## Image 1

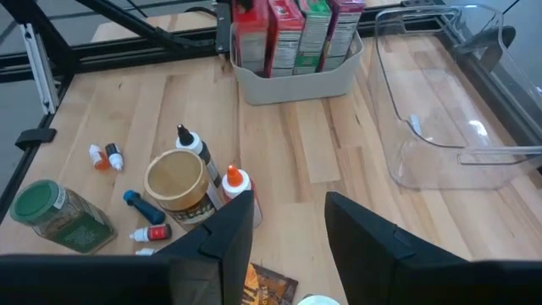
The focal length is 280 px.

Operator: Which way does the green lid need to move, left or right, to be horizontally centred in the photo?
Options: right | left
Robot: right
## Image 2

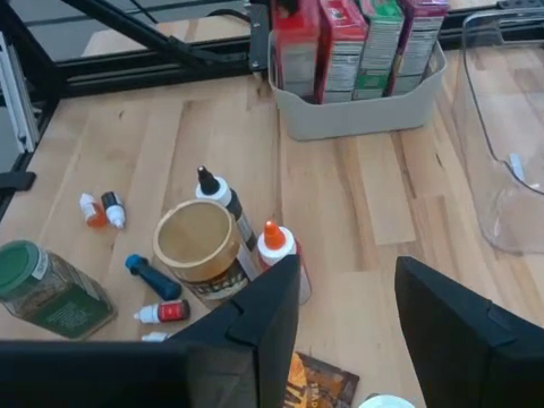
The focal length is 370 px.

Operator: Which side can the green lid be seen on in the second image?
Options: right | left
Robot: left
